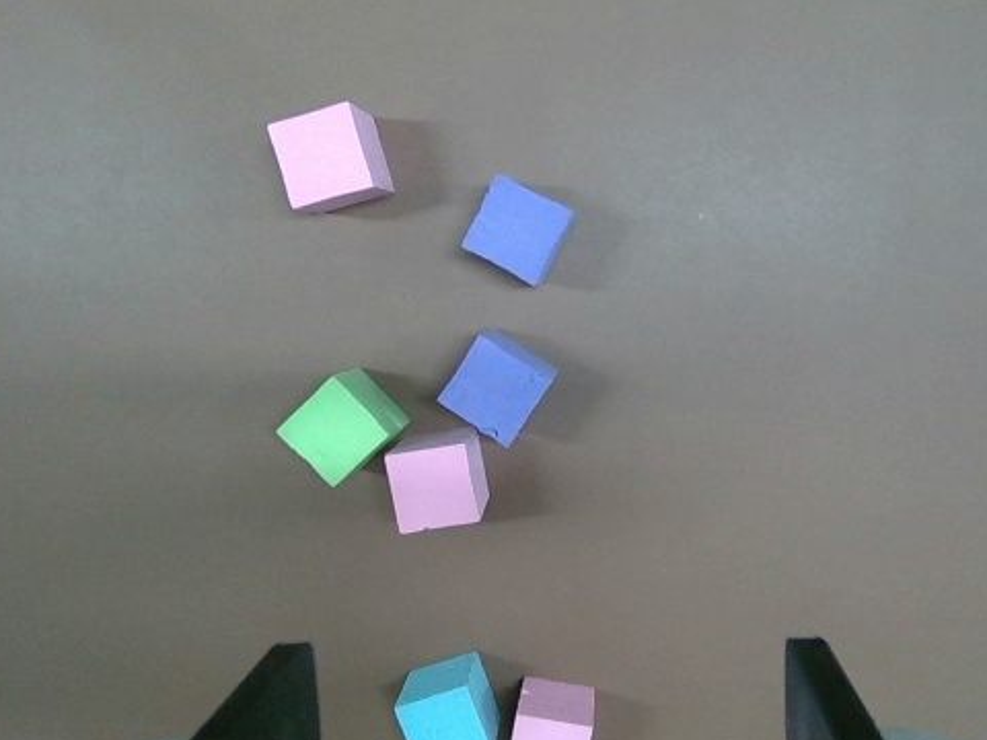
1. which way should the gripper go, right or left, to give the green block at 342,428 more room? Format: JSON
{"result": "right"}
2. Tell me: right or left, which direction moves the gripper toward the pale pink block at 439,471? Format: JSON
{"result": "left"}
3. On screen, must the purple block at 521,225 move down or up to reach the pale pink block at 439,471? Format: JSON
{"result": "down"}
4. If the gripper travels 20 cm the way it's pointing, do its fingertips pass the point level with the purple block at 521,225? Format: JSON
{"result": false}
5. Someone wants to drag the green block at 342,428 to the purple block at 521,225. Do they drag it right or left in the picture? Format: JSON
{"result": "right"}
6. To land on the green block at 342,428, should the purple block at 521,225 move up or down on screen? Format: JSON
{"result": "down"}
